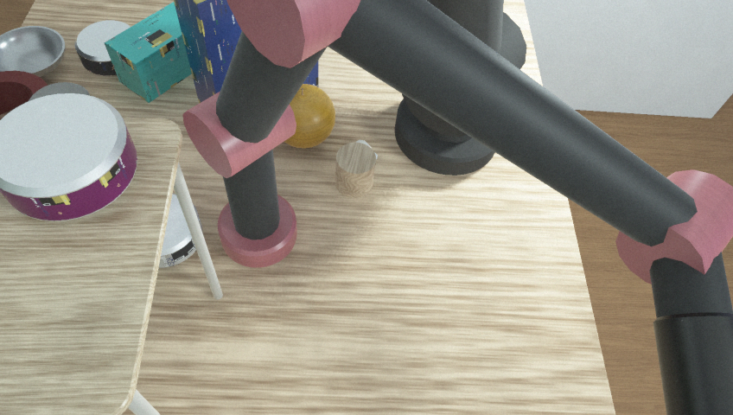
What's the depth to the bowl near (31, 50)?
803 mm.
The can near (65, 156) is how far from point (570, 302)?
540 mm.
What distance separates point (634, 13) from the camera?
1645 mm.
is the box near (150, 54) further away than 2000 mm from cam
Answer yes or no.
No.
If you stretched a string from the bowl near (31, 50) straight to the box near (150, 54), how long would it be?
219 mm.
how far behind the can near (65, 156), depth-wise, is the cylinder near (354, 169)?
324 mm.
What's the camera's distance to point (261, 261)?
629 mm.
